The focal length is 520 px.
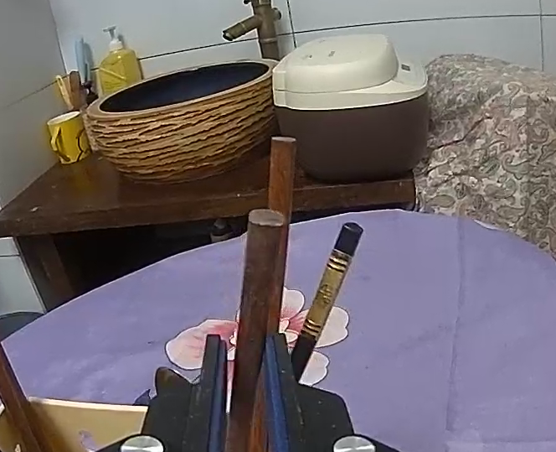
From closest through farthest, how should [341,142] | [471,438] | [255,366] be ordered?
[255,366], [471,438], [341,142]

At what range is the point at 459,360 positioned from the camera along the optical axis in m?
0.41

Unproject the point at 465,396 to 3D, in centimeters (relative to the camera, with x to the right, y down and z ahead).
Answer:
(14.9, 13.3, 37.1)

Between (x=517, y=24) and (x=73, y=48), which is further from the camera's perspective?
(x=73, y=48)

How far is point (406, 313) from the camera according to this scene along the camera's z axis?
1.534 feet

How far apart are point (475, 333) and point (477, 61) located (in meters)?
0.70

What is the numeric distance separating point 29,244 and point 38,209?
156 millimetres

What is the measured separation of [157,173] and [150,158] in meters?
0.03

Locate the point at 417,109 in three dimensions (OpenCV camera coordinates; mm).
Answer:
(202, -167, 712)

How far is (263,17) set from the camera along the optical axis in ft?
3.34

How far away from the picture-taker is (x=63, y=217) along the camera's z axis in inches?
33.97

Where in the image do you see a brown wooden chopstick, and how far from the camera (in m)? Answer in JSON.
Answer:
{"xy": [256, 316], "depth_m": 0.119}

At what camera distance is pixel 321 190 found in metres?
0.77

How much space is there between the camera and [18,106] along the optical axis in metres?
1.01

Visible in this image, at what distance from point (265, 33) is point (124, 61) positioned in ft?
1.12

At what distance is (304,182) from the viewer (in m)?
0.79

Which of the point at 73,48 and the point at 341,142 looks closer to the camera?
the point at 341,142

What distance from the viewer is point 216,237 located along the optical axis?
1.10 metres
